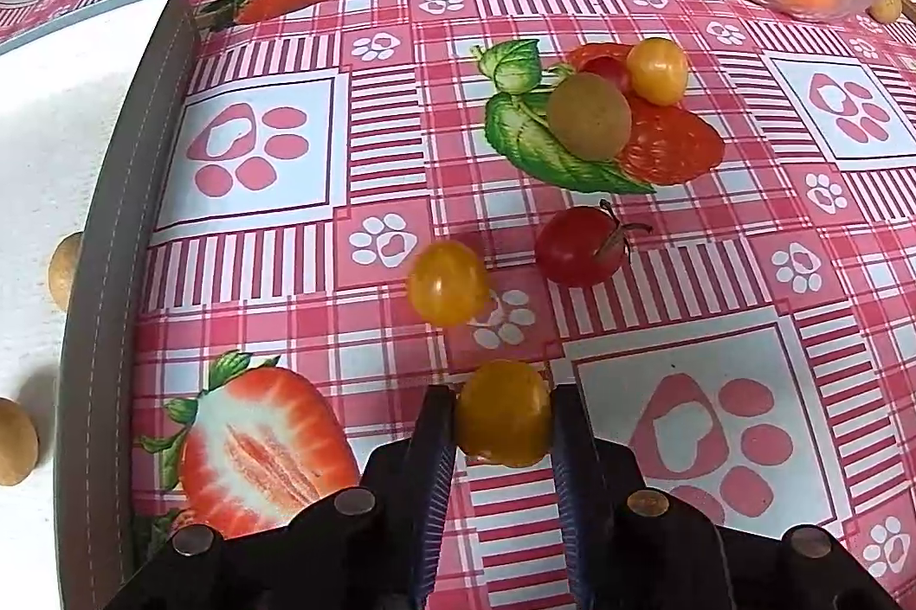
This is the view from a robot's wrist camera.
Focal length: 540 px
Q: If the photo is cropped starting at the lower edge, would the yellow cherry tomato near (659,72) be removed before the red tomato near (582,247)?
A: no
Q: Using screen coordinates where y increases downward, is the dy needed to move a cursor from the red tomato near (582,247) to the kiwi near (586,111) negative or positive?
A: negative
